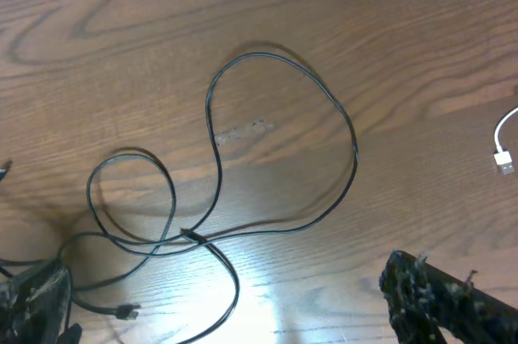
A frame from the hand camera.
1. If the gripper moves 160 mm in the direction it points, is it still short of the small plug located at <502, 156>, or not? True or false?
true
2. Which way should I jog the tool to line it up with the small plug located at <502, 156>, left or right?
right
